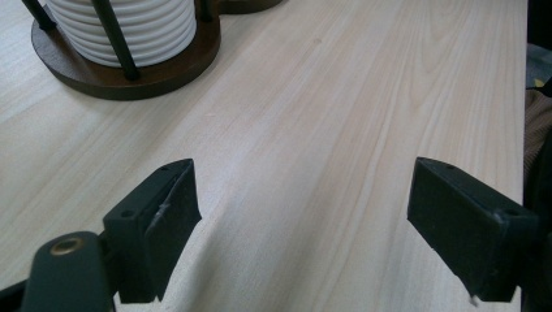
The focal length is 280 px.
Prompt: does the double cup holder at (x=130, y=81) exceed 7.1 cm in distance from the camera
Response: yes

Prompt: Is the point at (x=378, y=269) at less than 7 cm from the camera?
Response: no

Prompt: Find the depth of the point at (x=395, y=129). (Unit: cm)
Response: about 17.3 cm

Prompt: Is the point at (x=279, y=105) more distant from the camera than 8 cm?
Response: yes

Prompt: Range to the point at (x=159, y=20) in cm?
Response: about 14.2 cm

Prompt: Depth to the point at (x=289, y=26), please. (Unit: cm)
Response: about 20.8 cm

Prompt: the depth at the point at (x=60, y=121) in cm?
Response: about 14.6 cm

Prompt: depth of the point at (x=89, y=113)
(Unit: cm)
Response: about 15.1 cm

